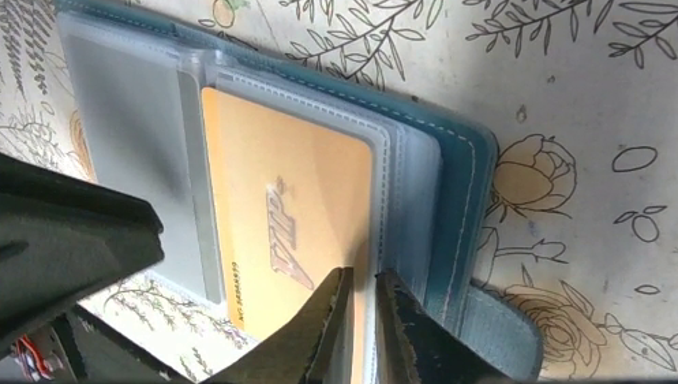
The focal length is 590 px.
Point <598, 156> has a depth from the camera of 108 millimetres.
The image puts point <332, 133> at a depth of 137 millimetres.
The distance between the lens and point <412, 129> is 125 millimetres.
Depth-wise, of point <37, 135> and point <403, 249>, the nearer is point <403, 249>.
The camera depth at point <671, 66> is 93 millimetres.
